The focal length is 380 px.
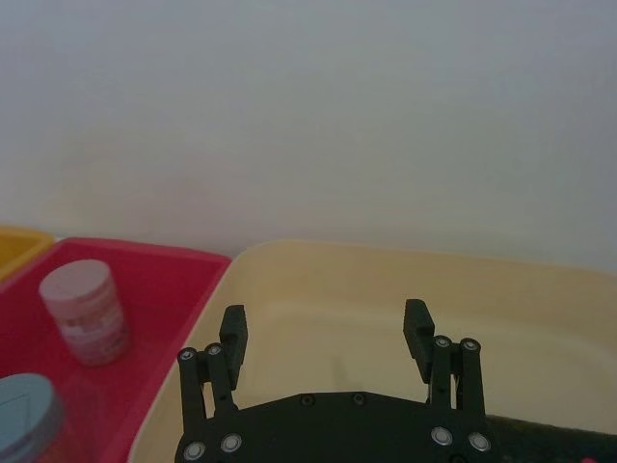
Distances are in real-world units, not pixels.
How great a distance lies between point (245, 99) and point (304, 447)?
29.4cm

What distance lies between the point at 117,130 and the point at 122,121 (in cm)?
1.4

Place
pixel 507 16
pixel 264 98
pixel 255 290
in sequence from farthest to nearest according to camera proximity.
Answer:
pixel 255 290, pixel 264 98, pixel 507 16

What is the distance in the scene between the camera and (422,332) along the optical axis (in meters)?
0.156

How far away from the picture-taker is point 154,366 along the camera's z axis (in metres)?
0.325

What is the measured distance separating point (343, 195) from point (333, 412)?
0.273 meters

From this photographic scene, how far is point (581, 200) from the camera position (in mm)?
314

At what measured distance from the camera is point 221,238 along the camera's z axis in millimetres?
436

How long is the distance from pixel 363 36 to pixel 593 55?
156mm

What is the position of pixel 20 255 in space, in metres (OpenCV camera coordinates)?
(-0.283, 0.023, 0.374)

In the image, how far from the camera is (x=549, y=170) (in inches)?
12.05

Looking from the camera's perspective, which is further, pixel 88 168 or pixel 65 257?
pixel 88 168

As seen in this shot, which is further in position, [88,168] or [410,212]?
[88,168]

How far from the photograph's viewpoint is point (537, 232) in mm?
341

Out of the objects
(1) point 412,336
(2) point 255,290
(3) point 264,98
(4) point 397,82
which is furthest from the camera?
(2) point 255,290

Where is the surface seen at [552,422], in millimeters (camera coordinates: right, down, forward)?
(183, 140, 278)

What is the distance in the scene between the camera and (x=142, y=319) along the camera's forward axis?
367mm

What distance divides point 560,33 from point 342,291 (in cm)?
26.2

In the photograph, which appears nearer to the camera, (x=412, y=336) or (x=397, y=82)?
(x=412, y=336)

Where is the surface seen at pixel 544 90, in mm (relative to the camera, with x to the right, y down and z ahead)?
(174, -103, 275)

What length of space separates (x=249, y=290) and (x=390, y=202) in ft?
0.514

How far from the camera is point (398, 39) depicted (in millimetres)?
278

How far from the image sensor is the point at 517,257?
35.9 cm
